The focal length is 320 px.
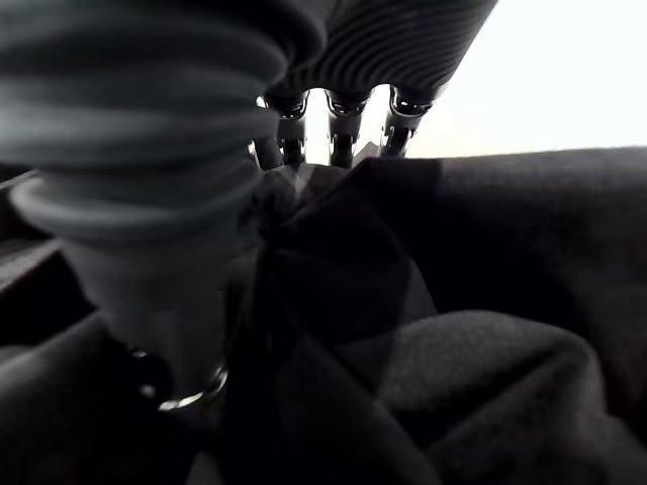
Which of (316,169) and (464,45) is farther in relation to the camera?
(316,169)

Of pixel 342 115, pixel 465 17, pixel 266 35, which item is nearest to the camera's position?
pixel 266 35

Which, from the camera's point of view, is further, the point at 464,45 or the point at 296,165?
the point at 296,165

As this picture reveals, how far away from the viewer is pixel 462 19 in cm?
7.1

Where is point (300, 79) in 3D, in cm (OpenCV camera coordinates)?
(-0.2, -5.0, 9.0)

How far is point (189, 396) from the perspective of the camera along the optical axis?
3.30 inches

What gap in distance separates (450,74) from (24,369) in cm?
12.6

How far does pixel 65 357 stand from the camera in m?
0.064

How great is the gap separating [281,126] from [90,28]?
88 mm

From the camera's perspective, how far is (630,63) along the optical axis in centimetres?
23.2

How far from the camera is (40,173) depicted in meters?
0.049

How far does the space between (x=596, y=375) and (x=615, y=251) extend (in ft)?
0.119

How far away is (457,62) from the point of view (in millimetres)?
88

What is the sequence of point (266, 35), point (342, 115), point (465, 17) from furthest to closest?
point (342, 115) > point (465, 17) > point (266, 35)

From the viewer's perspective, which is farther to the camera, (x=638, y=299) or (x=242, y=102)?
(x=638, y=299)

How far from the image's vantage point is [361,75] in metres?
0.089

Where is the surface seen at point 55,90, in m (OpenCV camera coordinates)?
(-0.032, -0.021, 0.040)

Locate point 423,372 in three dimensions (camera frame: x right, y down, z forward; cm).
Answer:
(2.9, 2.8, 7.8)

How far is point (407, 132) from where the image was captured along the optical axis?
126mm

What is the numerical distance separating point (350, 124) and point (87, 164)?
0.103 m

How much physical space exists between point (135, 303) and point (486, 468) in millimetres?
84

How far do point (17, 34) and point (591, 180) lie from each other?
0.128 metres

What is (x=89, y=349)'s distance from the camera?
6.8 cm
